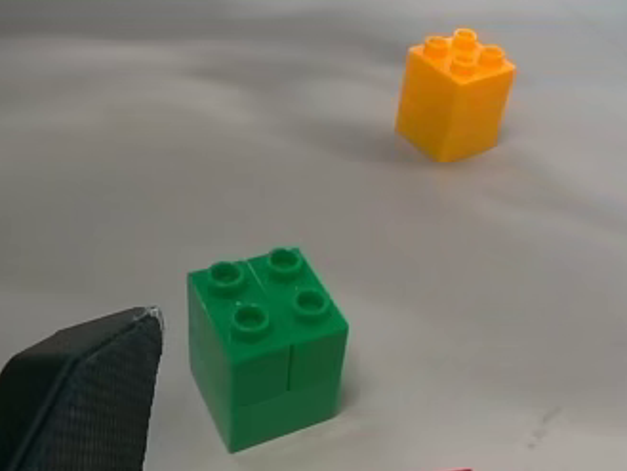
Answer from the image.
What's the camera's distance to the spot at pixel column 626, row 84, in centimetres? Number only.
34.8
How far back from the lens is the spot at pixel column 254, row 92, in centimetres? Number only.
30.1
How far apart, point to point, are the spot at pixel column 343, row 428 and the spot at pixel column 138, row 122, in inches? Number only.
5.7
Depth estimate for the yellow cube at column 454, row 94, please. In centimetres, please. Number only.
26.3
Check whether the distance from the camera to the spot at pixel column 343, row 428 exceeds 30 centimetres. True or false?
False.
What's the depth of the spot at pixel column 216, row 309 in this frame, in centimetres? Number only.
17.5
